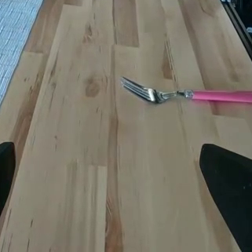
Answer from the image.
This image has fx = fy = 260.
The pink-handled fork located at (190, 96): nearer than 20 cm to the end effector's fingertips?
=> no
